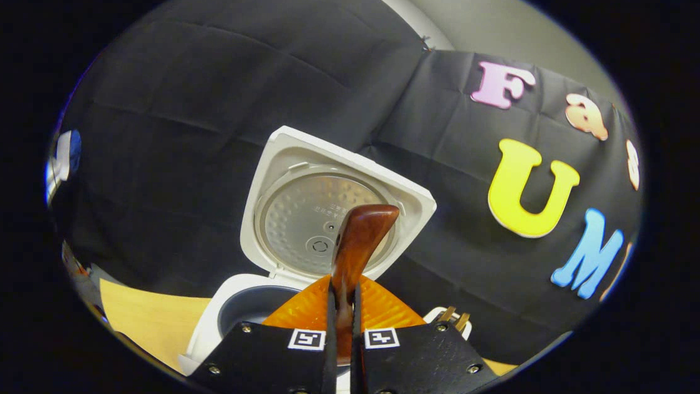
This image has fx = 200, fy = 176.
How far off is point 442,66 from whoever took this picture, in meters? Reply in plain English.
Relative to the camera, point 442,66 sits at a depth of 0.756 meters.
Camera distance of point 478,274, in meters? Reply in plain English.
Point 478,274 appears at a camera distance of 0.559 meters.
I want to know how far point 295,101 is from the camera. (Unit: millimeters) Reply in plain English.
The range from the camera to point 295,101 is 721 millimeters.
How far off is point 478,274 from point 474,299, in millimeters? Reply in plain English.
Straight-line distance, point 474,299 to point 478,274: 114 millimeters.
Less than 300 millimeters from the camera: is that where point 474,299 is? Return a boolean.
False
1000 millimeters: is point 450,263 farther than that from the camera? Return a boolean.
False
